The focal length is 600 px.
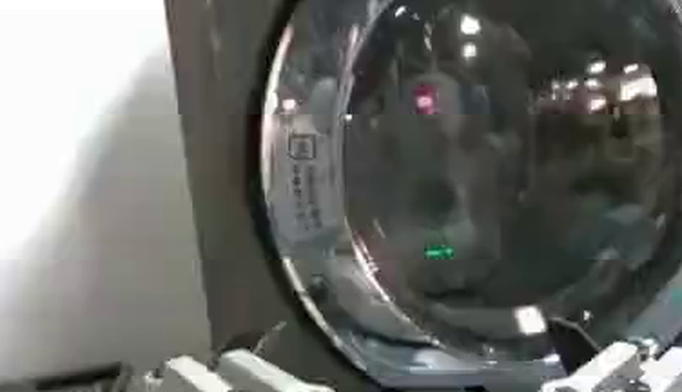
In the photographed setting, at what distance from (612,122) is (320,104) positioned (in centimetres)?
34.4

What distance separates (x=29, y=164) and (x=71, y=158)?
87 millimetres

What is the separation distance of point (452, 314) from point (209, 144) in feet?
1.024

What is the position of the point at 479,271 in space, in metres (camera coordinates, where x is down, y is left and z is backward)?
(0.084, -0.157, -0.661)

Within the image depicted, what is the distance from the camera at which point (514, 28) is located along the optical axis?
0.641m

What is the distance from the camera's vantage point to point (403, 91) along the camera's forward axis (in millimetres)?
619

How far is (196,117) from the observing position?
0.611 meters

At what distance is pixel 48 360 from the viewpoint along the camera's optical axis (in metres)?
1.454

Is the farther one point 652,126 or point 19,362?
point 19,362

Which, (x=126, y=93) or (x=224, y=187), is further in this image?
(x=126, y=93)

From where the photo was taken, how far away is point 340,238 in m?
0.584

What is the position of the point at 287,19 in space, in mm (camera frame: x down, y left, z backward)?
(-165, 48, -565)

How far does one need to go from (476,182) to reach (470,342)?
0.559 ft

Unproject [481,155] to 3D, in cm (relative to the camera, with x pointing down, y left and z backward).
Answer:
(-4.5, -15.4, -64.1)

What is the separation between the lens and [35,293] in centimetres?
144.2

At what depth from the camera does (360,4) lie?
566 mm

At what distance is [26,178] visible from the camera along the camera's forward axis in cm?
142.2

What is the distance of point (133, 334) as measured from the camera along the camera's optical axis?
4.849 ft

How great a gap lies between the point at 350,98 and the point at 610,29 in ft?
1.024

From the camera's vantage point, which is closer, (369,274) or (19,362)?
(369,274)

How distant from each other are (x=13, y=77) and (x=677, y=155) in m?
1.356
